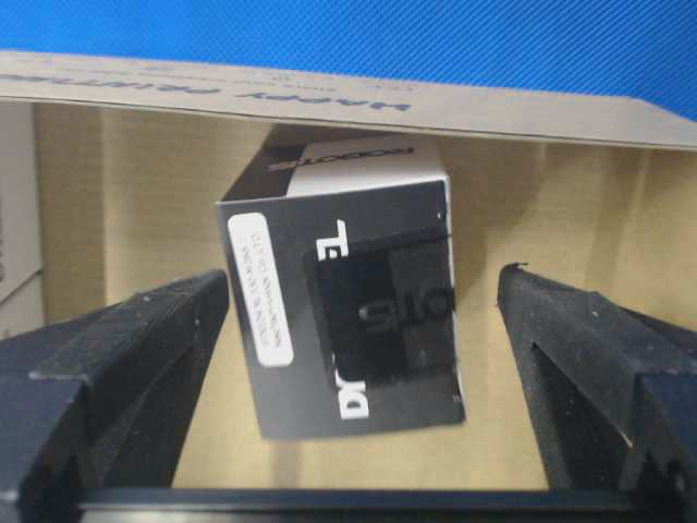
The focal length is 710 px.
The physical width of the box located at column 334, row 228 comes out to 47 millimeters.
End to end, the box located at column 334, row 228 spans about 74 millimeters.
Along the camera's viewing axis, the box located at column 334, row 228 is 146 millimeters out.
